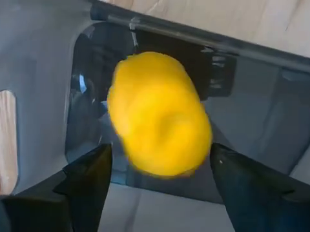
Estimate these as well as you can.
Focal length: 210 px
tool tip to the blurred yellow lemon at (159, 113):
3 cm
